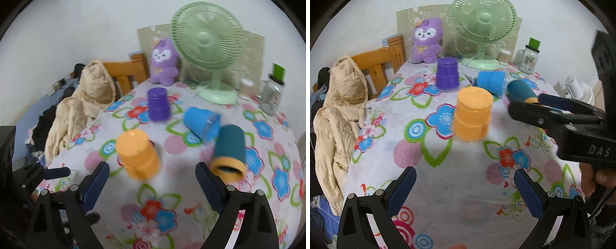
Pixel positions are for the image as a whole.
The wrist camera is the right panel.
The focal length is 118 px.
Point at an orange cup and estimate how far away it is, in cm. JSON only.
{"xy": [472, 113], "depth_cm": 15.9}
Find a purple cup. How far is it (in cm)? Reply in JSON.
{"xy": [447, 74], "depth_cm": 25.9}
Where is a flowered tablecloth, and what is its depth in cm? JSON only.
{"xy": [444, 182], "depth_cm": 16.7}
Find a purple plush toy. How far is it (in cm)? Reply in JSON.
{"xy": [426, 41], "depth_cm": 34.4}
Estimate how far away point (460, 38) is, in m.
0.42
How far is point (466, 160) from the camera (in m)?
0.19
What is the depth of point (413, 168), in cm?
10.4
